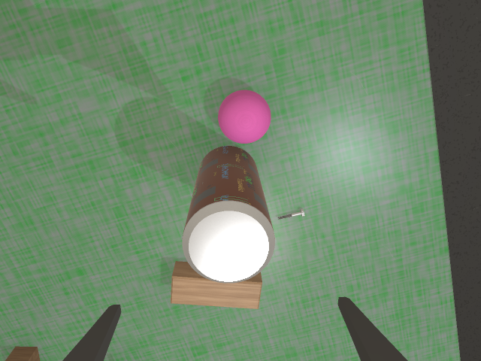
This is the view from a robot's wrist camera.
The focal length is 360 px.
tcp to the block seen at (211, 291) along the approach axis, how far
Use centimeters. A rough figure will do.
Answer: 16 cm
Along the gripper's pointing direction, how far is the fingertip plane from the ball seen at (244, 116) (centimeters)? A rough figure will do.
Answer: 15 cm
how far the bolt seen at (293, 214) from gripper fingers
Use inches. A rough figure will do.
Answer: 8 in
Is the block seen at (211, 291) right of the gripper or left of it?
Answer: left
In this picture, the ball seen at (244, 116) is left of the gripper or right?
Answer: right
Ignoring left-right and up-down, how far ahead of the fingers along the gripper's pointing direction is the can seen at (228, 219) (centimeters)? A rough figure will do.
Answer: 5 cm
